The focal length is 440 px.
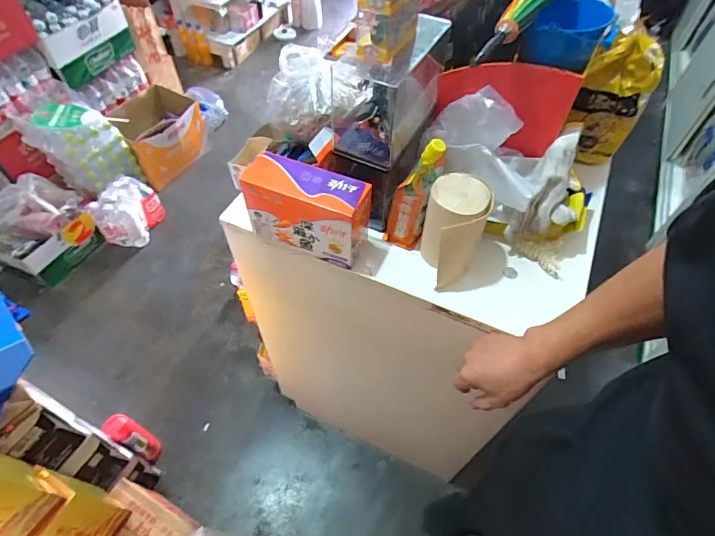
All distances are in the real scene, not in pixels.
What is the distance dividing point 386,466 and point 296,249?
0.96m

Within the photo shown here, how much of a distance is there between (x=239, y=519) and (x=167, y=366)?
0.57m

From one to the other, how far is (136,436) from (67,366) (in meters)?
0.45

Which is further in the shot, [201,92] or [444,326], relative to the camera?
[201,92]

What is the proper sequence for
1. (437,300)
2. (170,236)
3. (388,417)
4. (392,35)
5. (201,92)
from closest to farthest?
(392,35), (437,300), (388,417), (170,236), (201,92)

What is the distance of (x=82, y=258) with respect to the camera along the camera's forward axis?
1.83 m

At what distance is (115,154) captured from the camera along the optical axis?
1830 mm

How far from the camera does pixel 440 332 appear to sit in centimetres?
71.1

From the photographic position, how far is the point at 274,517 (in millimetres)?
1296

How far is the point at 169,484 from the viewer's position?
53.07 inches

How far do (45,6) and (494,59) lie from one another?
6.175 feet

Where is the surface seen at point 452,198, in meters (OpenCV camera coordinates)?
(0.132, -0.096, 0.609)

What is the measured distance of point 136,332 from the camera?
1615 millimetres

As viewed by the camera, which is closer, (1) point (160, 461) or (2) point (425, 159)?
(2) point (425, 159)

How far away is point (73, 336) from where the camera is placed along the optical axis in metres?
1.57

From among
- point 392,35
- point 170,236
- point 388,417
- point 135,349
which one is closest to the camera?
point 392,35

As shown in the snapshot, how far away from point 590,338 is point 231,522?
121.8 centimetres

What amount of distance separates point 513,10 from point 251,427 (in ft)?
4.51

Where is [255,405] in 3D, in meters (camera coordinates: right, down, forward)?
(-0.355, 0.476, 1.512)

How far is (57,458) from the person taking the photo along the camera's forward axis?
94.5cm

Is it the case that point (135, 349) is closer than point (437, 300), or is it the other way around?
point (437, 300)

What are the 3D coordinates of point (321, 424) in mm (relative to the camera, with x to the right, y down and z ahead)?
(-121, 526, 1468)

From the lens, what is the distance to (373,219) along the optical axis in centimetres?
75.1
